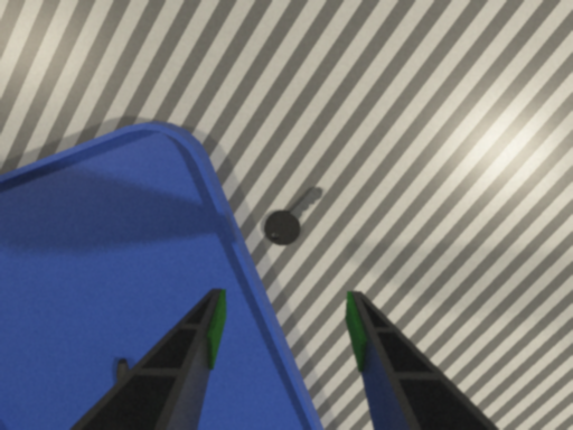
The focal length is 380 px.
Prompt: Give me the range from the camera to the tray seen at (x=129, y=280). Roughly is fine. Reply in plain English.
Response: It's about 20 cm away.

Prompt: Estimate the distance from the camera to the key seen at (x=289, y=220). Roughly is fine. Reply in plain English.
Response: About 19 cm.

Prompt: Check whether the distance from the camera to the surface at (x=475, y=160) exceeds 10 cm. Reply YES or NO.
Response: YES

Prompt: Tell me if the surface at (x=215, y=416) is farther away than the surface at (x=476, y=256). Reply YES or NO.
Response: YES

Prompt: Report the depth value at the surface at (x=153, y=277). Roughly is fine. Reply in plain English.
Response: Maybe 20 cm.

Prompt: In this photo, does the surface at (x=336, y=174) lie less than 9 cm from the point the shot was taken from? Reply YES or NO.
Response: NO

Prompt: depth from camera for the surface at (x=152, y=192)
Roughly is fine. Reply in plain English.
Response: Looks like 19 cm.

Prompt: Give me the range from the camera to the surface at (x=140, y=186). Roughly is fine. Reply in plain English.
Response: 19 cm or so.

